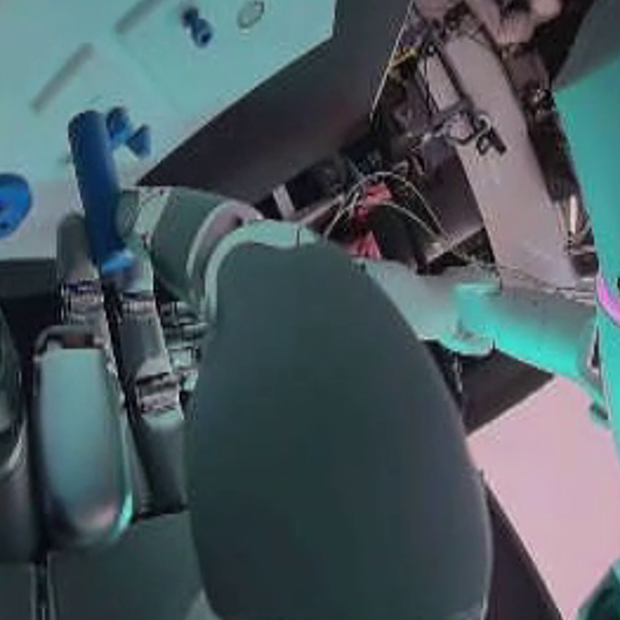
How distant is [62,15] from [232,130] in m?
0.256

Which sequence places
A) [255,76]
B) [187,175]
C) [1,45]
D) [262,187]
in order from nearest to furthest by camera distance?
[1,45] < [255,76] < [187,175] < [262,187]

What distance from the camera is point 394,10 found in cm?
31.6

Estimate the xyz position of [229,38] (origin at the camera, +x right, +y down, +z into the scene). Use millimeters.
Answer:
(-50, -168, 207)

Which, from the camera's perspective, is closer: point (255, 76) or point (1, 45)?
point (1, 45)

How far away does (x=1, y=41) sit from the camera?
0.083m

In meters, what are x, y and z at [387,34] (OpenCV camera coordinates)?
(0.118, -0.277, 0.360)

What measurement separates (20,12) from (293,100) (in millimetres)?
332

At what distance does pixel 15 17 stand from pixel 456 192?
1733 millimetres

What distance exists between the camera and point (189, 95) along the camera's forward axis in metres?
0.237

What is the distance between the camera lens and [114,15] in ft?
0.414

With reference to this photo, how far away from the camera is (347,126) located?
604 millimetres

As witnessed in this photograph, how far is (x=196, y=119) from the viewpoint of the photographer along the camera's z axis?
11.00 inches

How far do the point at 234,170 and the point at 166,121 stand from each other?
22.6 cm

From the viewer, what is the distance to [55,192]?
0.697 feet

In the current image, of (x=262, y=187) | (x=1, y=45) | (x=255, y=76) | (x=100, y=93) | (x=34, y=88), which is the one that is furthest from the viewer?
(x=262, y=187)

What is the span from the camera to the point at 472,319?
0.511 m

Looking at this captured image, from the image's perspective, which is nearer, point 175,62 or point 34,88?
point 34,88

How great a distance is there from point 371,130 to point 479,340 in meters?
0.410

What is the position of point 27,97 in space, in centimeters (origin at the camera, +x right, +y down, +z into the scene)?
(-15.8, -10.8, 12.1)

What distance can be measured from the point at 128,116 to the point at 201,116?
0.292 ft

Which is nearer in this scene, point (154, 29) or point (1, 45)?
point (1, 45)

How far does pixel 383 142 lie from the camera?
0.647 meters
